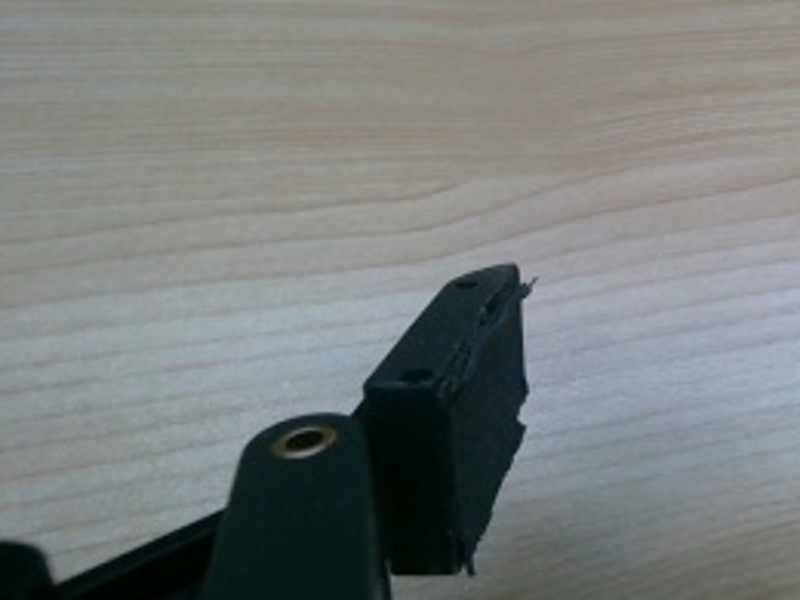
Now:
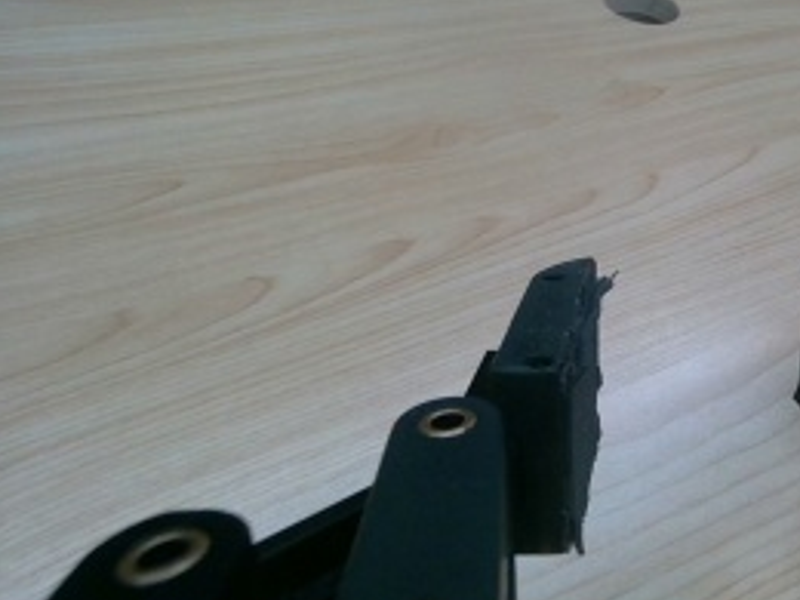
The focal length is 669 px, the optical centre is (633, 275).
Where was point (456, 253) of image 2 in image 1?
out of view
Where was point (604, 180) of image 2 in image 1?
out of view
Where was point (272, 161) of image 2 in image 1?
out of view
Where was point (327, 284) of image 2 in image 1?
out of view
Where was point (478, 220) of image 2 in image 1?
out of view
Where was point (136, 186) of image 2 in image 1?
out of view
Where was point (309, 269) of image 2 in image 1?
out of view
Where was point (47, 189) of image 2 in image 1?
out of view
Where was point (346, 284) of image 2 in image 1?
out of view
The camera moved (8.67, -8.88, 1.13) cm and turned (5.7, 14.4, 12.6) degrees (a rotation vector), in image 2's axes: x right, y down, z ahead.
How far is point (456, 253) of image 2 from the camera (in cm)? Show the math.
In image 1: out of view, so can't triangulate
Depth by eye ≈ 26.0 cm
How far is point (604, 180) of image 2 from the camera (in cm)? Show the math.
In image 1: out of view, so can't triangulate
Depth by eye ≈ 30.6 cm
